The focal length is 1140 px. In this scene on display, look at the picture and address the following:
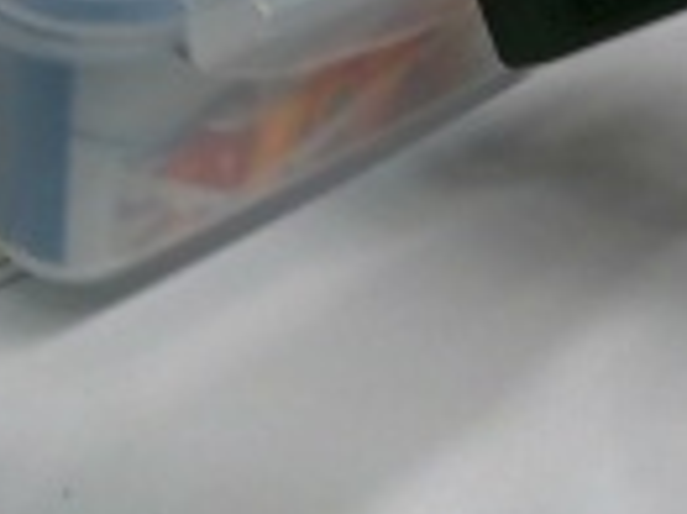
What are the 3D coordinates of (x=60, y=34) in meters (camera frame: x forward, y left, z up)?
(0.170, 0.042, 0.033)

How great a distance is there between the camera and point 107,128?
0.19 meters

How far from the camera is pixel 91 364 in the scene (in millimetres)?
218

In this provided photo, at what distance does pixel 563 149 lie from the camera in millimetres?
297

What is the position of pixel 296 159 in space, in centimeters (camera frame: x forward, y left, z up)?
(23.5, 1.0, 2.0)

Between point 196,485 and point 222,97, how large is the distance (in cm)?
6.9

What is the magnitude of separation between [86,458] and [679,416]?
0.390 ft

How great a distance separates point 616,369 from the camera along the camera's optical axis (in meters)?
0.24

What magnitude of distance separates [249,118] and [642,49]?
0.17 metres

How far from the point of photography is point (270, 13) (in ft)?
0.61

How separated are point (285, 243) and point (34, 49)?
3.55 inches

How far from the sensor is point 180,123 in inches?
7.83

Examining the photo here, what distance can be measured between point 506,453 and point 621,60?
6.21 inches

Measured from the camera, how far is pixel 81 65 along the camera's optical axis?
17.4 centimetres

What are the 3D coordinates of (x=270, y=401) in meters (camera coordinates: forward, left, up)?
(0.219, 0.014, -0.027)

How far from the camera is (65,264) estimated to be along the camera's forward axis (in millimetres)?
208

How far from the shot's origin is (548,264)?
0.861ft

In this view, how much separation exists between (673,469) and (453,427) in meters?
0.04
